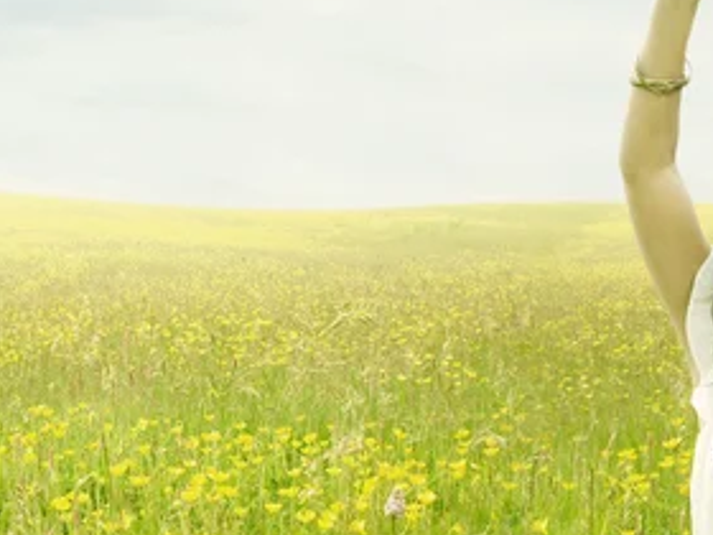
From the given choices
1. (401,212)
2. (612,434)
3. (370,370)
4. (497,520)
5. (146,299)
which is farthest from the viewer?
(401,212)

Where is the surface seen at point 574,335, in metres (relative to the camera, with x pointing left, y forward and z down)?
(-1.90, 12.26, 0.59)

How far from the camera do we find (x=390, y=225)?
1987 inches

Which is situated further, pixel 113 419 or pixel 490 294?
pixel 490 294

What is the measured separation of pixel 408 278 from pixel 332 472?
57.8 ft

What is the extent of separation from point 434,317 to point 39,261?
778 inches

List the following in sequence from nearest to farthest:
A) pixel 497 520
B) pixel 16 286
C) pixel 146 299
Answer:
pixel 497 520 < pixel 146 299 < pixel 16 286

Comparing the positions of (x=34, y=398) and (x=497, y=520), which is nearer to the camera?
(x=497, y=520)

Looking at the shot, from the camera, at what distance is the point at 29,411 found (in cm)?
803

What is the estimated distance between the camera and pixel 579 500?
5.42 m

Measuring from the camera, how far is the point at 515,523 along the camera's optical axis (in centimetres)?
576

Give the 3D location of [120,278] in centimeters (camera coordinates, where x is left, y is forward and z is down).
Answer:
(396, 2419, 20)

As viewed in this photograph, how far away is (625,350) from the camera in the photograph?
35.5 ft

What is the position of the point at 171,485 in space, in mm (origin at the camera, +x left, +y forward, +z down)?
(791, 6106, 935)

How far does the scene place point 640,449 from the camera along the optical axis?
6513mm

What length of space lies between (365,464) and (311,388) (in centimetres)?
248

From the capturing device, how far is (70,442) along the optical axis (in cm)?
730

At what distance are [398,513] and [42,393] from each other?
5093 mm

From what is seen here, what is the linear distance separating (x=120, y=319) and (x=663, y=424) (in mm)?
7760

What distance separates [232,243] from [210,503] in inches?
1518

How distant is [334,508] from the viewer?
5.24 meters

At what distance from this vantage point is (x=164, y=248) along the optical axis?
39.3 m

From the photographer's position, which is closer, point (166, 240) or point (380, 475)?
point (380, 475)
